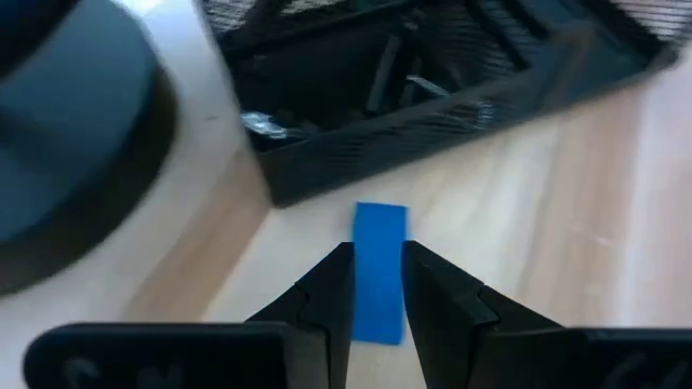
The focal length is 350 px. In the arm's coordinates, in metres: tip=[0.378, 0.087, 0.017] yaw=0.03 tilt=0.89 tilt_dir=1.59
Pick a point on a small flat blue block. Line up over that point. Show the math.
Small flat blue block: pixel (380, 269)
Spot straight below the gripper: (376, 276)
Gap right in the image: about 0.001 m
Gap up in the image: about 0.002 m
Image right, in the arm's axes = (cos(yaw), sin(yaw)) = (cos(0.03), sin(0.03)) = (1.000, 0.030)
Image up, in the arm's axes = (-sin(yaw), cos(yaw)) = (-0.030, 1.000)
Move = gap right * image right + gap up * image up = 0.001 * (1.000, 0.030) + 0.002 * (-0.030, 1.000) = (0.001, 0.002) m
Goal = tip + move = (0.378, 0.087) + (0.001, 0.002) = (0.379, 0.089) m
Distance to move = sqrt(0.001^2 + 0.002^2) = 0.002 m
Lined up before moving (within 0.02 m)? 0.002 < 0.02, so yes
